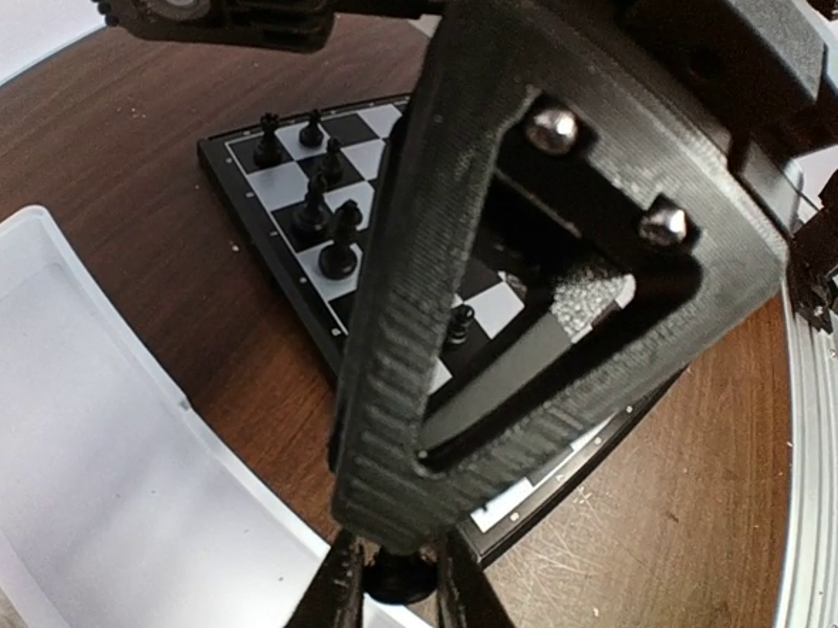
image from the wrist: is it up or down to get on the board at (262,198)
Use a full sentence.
In the camera picture, the jaws need to travel toward the board at (262,198) by going up.
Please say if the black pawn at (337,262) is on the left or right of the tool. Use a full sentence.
Relative to the gripper, the black pawn at (337,262) is on the left.
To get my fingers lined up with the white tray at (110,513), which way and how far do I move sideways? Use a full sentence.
With respect to the gripper tips, the lateral displacement of the white tray at (110,513) is 0.120 m left.
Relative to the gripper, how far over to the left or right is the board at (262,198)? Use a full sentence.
The sideways correction needed to align the end effector with the board at (262,198) is 0.077 m left.
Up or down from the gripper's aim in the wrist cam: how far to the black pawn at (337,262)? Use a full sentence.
The vertical component of the black pawn at (337,262)'s offset from the gripper axis, in the wrist image, is 0.009 m up.
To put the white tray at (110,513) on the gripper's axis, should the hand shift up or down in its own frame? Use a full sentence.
In the gripper's frame, pointing straight at the white tray at (110,513) requires the gripper to move down.
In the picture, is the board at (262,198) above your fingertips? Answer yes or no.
Yes.
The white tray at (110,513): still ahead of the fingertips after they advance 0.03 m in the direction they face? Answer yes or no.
Yes
